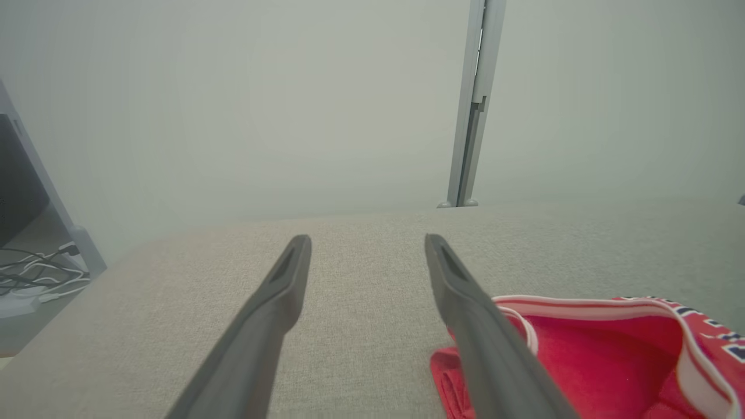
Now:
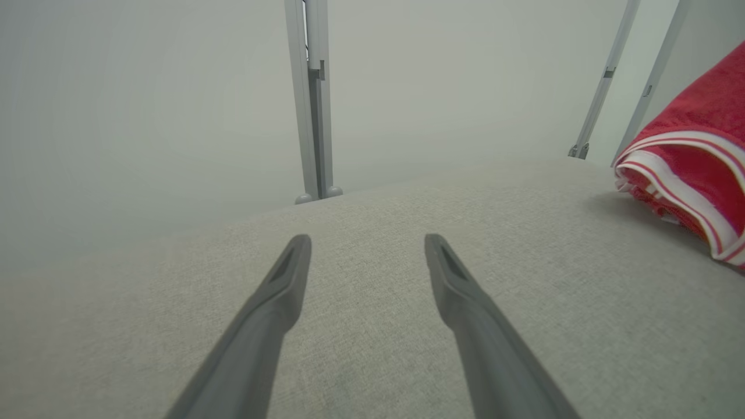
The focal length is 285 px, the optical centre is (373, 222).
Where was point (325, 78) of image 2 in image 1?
[483, 110]
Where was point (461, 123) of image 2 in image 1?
[607, 155]
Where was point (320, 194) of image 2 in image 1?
[458, 204]
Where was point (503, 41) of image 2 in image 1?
[666, 80]
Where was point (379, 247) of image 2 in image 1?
[533, 241]
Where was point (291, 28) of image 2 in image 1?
[466, 71]
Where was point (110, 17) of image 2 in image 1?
[349, 65]
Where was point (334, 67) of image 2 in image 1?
[495, 102]
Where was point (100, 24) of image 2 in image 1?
[342, 69]
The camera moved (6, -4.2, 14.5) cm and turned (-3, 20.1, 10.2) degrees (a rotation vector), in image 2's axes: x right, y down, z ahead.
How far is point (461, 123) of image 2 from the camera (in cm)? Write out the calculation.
Match in image 1: (607, 155)
Lens distortion: small
Without the rotation = (607, 155) rotated by (3, -20.1, -10.2) degrees = (462, 126)
Disparity in y = 126 - 123 = 3 px, too small to triangulate
Depth: about 74.6 cm
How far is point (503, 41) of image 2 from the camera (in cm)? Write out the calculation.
Match in image 1: (666, 80)
Lens distortion: too large to triangulate
Depth: about 68.2 cm
